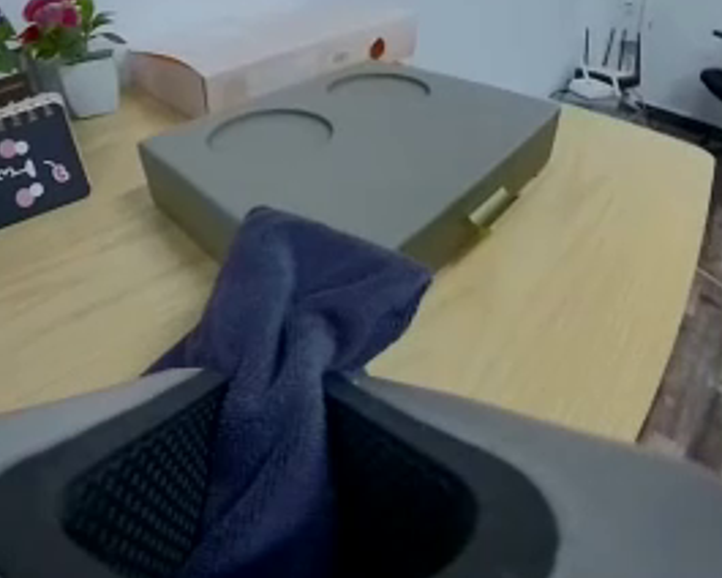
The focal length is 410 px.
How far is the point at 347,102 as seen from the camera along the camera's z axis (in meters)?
0.273

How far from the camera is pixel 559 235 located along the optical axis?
0.809 feet

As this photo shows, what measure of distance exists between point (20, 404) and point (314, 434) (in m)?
0.145

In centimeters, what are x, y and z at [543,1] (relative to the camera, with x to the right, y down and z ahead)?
(69.6, -95.0, 119.4)

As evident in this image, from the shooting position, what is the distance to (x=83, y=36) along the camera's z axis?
0.999 ft

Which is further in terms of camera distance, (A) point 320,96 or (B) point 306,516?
(A) point 320,96

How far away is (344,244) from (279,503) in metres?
0.073

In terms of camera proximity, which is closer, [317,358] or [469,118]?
[317,358]

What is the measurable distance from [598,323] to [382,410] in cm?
15.4

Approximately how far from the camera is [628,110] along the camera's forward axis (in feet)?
4.969

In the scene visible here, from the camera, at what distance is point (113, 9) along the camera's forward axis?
1.224 ft

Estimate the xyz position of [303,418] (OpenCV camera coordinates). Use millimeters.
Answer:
(-13, 32, 104)

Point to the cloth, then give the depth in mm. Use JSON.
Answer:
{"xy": [271, 413], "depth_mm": 104}

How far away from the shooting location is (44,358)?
0.167 m

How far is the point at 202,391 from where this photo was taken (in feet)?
0.317

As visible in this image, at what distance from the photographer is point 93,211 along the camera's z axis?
25.0 cm

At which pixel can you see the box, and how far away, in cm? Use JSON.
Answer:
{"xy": [352, 167], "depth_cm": 20.7}

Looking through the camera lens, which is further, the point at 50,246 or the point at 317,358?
the point at 50,246

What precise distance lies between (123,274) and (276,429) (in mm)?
162
